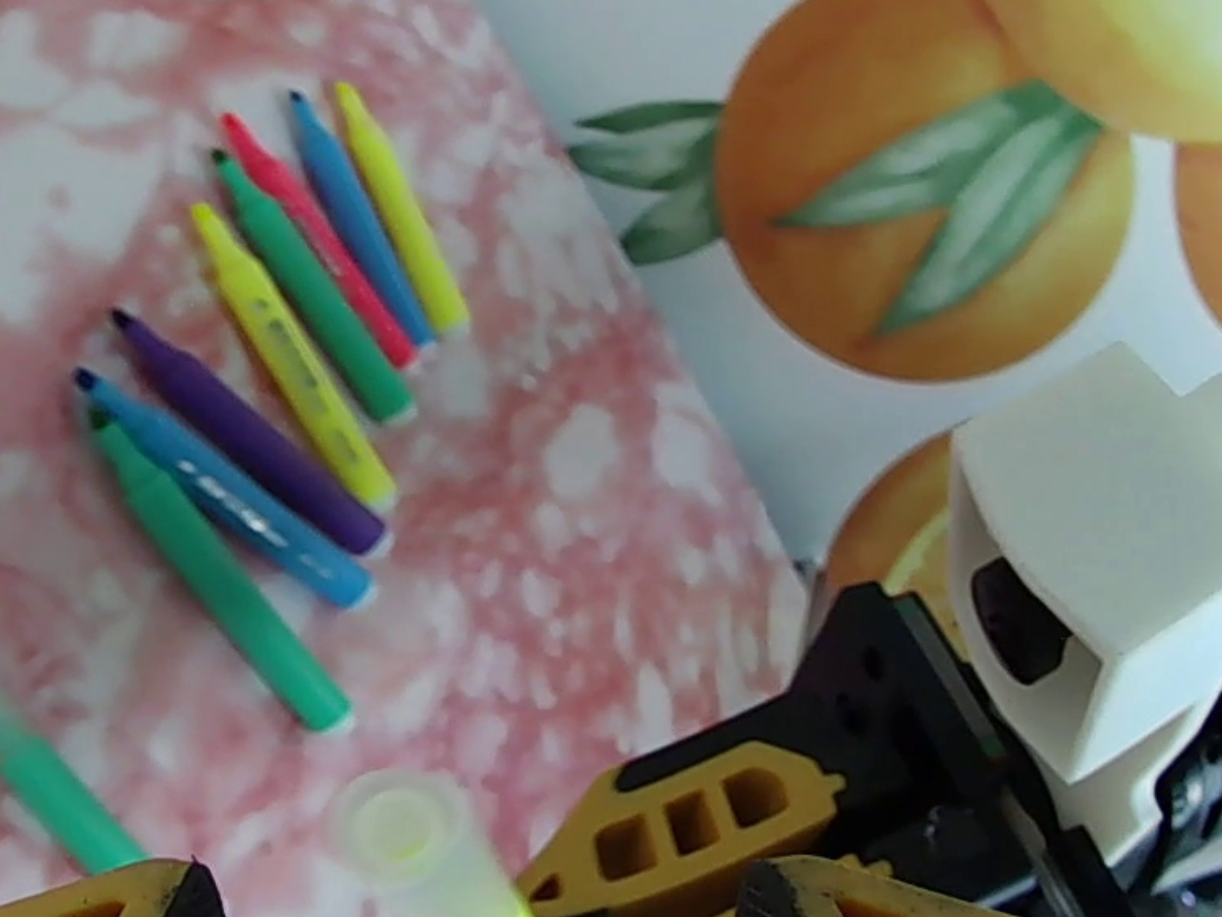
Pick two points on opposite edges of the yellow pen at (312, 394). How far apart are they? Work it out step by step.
Real span ≈ 12.1 cm
Endpoints: (194, 207), (384, 508)
Span in the image = √((384 − 194)² + (508 − 207)²) = 356 px
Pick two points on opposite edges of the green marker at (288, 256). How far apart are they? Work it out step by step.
Real span ≈ 11.7 cm
Endpoints: (215, 151), (399, 417)
Span in the image = √((399 − 215)² + (417 − 151)²) = 323 px
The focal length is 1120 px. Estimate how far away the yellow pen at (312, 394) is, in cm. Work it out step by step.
Distance = focal length × real span ÷ span in the image = 1120 × 12.1 ÷ 356 = 38.1 cm
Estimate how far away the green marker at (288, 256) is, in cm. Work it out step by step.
Distance = focal length × real span ÷ span in the image = 1120 × 11.7 ÷ 323 = 40.6 cm
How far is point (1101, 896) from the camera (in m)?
0.15
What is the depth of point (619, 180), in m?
0.69
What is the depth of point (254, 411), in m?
0.36
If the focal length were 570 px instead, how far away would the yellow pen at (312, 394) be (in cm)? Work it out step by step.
Distance = focal length × real span ÷ span in the image = 570 × 12.1 ÷ 356 = 19.4 cm
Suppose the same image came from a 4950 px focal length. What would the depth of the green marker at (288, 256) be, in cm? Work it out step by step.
Distance = focal length × real span ÷ span in the image = 4950 × 11.7 ÷ 323 = 179.3 cm
